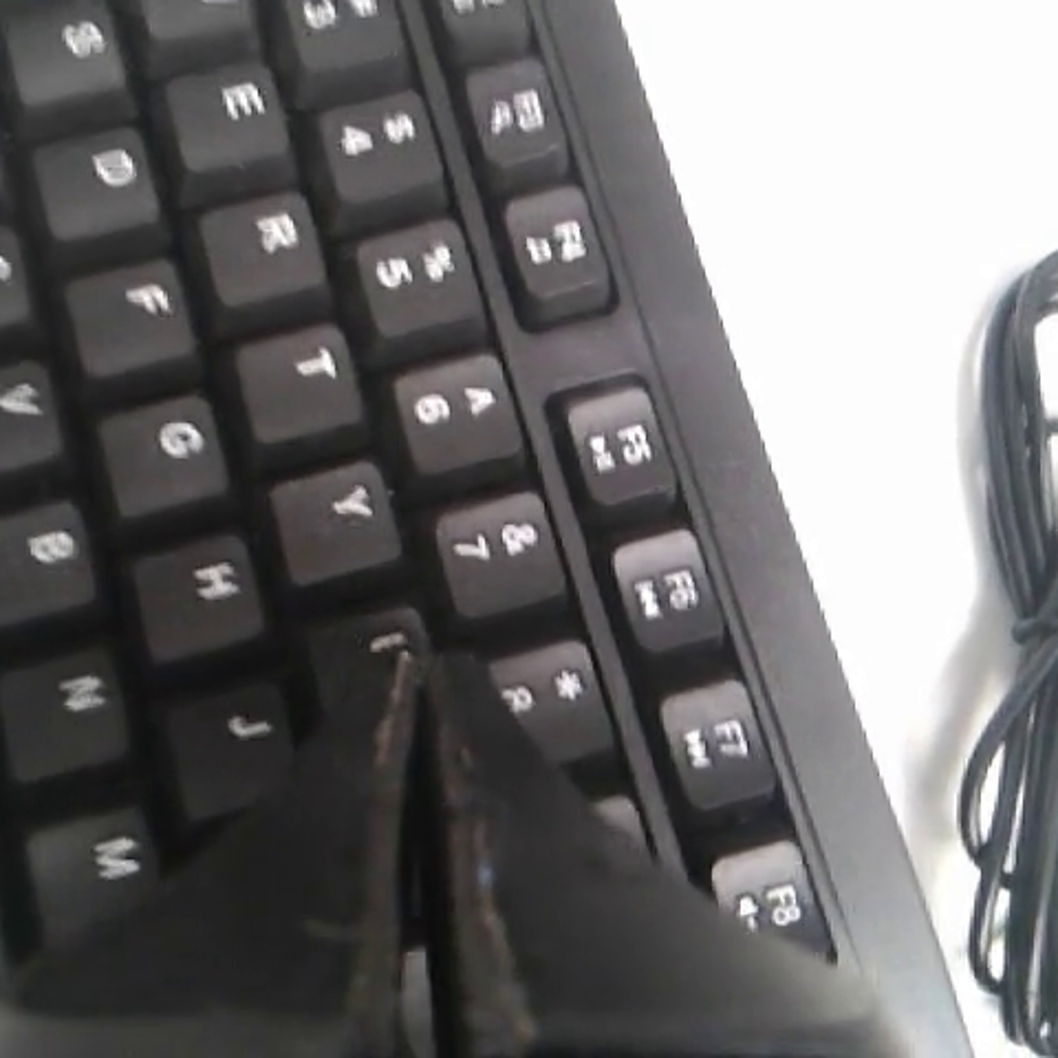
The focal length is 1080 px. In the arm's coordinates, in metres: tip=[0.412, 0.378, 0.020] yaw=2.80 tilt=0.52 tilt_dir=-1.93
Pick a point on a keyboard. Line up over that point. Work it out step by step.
Keyboard: at (179, 353)
Spot straight below the gripper: (414, 779)
Error right in the picture ≈ -0.031 m
Error up in the picture ≈ 0.053 m
Picture right, in the arm's axes = (cos(yaw), sin(yaw)) = (cos(2.80), sin(2.80)) = (-0.942, 0.335)
Picture up, in the arm's axes = (-sin(yaw), cos(yaw)) = (-0.335, -0.942)
Move = error right * picture right + error up * picture up = -0.031 * (-0.942, 0.335) + 0.053 * (-0.335, -0.942) = (0.011, -0.060) m
Target = tip + move = (0.412, 0.378) + (0.011, -0.060) = (0.423, 0.318) m
Length of the move = sqrt(0.011^2 + (-0.060)^2) = 0.061 m
Lined up already (within 0.02 m)? 0.061 >= 0.02, so no
